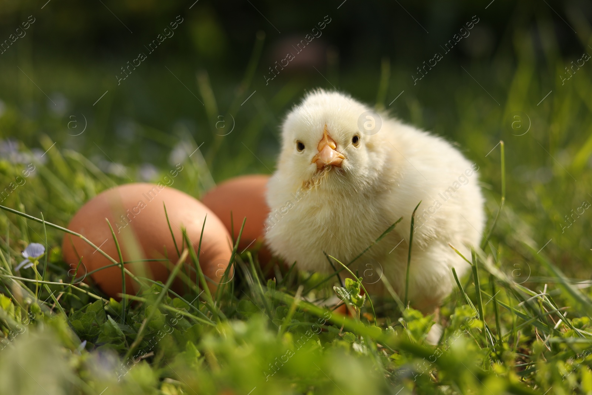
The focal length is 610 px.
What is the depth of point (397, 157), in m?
0.205
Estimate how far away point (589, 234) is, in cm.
24.9
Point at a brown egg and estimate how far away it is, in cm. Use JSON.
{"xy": [145, 236], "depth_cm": 19.9}
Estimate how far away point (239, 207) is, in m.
0.232
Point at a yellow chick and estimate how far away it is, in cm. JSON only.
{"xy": [370, 198], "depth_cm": 19.7}
